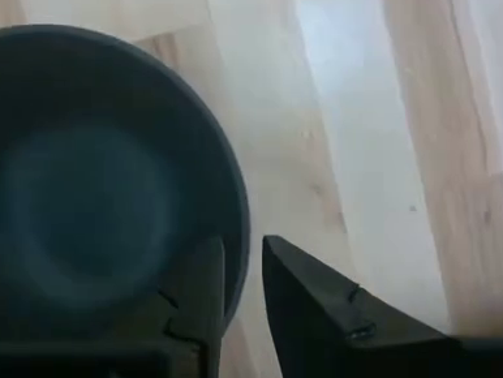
fingertip-to-black bowl at (30, 189) distance:
13.3 cm
